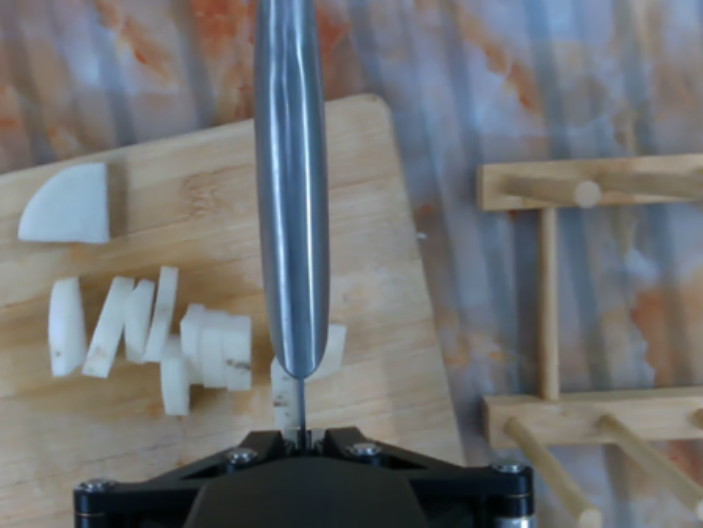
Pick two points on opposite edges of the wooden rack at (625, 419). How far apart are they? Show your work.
Real span ≈ 14.0 cm
Edges: (641, 159), (650, 474)
Apparent span = √((650 - 641)² + (474 - 159)²) = 315 px
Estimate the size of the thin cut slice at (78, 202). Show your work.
Real span ≈ 3.4 cm
Edges: (28, 202), (107, 202)
Apparent span = 107 - 28 = 79 px
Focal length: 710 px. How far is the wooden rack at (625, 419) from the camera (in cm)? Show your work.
Distance from the camera = focal length · real span / apparent span = 710 · 14.0 / 315 = 31.6 cm
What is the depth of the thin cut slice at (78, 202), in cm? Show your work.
Distance from the camera = focal length · real span / apparent span = 710 · 3.4 / 79 = 30.6 cm
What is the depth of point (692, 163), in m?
0.327
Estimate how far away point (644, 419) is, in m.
0.337
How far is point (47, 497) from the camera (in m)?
0.338
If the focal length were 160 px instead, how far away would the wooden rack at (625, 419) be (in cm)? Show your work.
Distance from the camera = focal length · real span / apparent span = 160 · 14.0 / 315 = 7.1 cm
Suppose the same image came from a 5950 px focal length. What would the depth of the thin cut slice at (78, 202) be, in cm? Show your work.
Distance from the camera = focal length · real span / apparent span = 5950 · 3.4 / 79 = 256.1 cm
